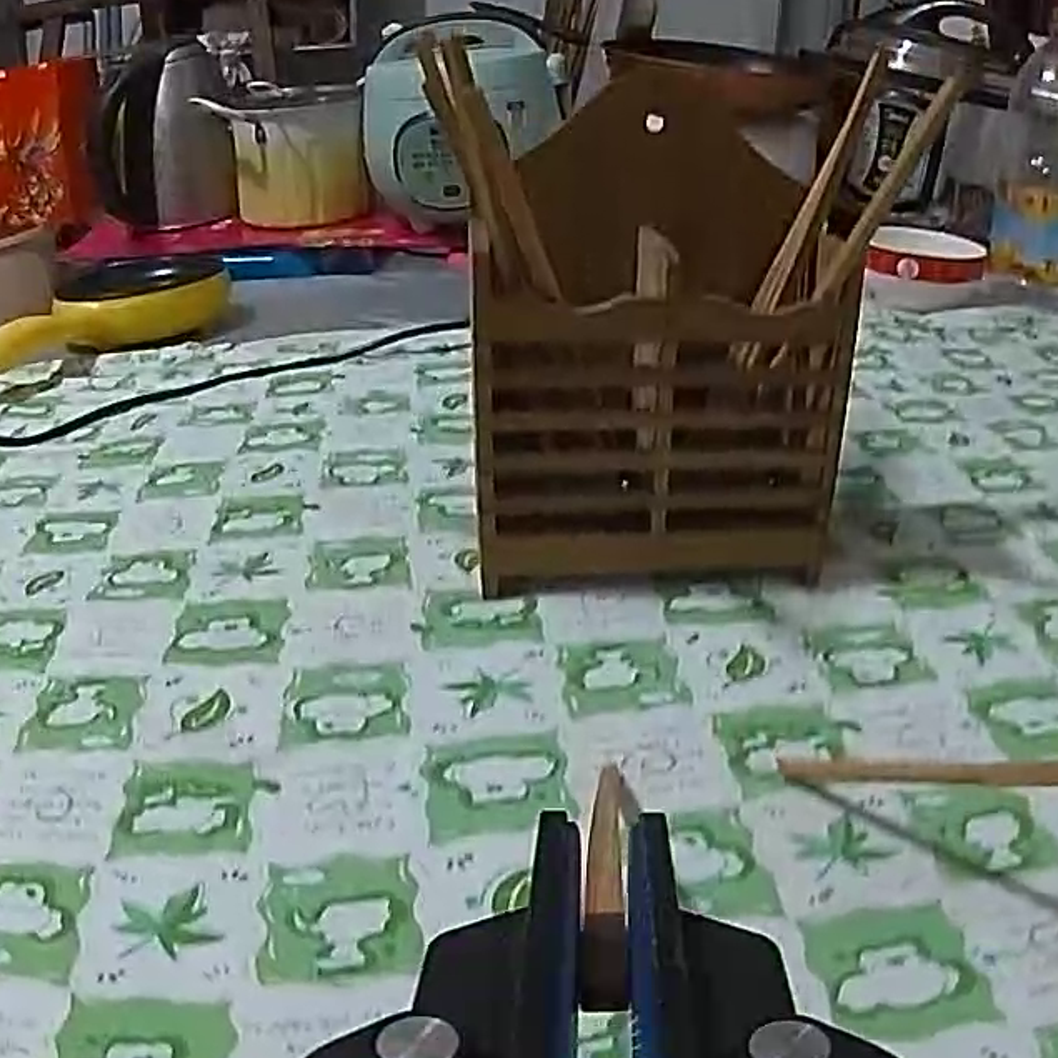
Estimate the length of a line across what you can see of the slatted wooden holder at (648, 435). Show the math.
Physical size ≈ 14.3 cm
Edges: (473, 332), (856, 322)
Apparent size = √((856 - 473)² + (332 - 322)²) = 383 px
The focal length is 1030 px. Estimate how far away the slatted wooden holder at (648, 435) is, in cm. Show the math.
Depth = focal length · physical size / apparent size = 1030 · 14.3 / 383 = 38.5 cm
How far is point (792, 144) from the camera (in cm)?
98.8
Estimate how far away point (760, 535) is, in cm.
40.9
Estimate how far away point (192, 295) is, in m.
0.73
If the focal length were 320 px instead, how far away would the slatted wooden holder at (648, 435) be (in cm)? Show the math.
Depth = focal length · physical size / apparent size = 320 · 14.3 / 383 = 11.9 cm
